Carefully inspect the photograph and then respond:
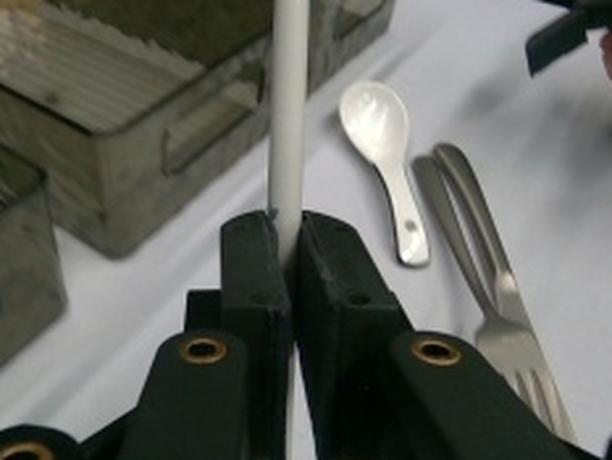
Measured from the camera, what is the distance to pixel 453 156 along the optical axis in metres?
0.354

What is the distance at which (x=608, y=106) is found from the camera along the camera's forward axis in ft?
1.422

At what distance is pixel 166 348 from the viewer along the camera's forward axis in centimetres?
7.0

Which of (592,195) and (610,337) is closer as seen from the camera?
(610,337)

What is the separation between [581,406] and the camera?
257 mm

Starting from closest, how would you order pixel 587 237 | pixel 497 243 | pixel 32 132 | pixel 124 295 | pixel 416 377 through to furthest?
pixel 416 377, pixel 32 132, pixel 124 295, pixel 497 243, pixel 587 237

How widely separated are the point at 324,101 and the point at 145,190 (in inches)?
6.83

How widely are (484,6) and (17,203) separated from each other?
46.6 cm

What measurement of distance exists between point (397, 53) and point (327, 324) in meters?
0.399

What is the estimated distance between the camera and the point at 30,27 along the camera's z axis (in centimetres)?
40.3

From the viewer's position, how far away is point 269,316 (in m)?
0.077

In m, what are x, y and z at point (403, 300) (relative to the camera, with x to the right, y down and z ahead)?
(0.045, 0.034, 0.281)

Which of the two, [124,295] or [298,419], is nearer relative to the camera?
[298,419]

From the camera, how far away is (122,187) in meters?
0.240

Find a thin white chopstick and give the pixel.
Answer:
(287,67)

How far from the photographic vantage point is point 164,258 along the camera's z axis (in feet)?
0.901

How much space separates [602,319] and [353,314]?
0.837ft

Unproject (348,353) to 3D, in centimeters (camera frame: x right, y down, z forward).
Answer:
(0.5, 1.7, 7.9)
